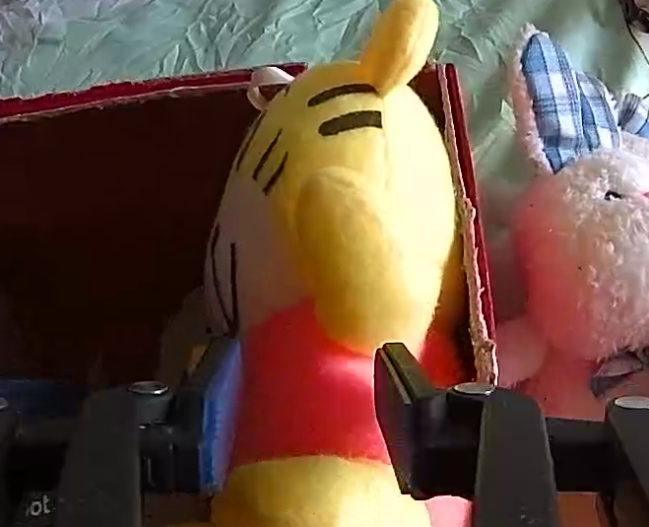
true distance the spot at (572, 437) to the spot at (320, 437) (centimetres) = 8.2
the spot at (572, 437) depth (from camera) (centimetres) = 9.3
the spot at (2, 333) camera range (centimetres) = 32.4
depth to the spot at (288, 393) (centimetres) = 18.1
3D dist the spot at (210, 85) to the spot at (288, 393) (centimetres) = 13.7
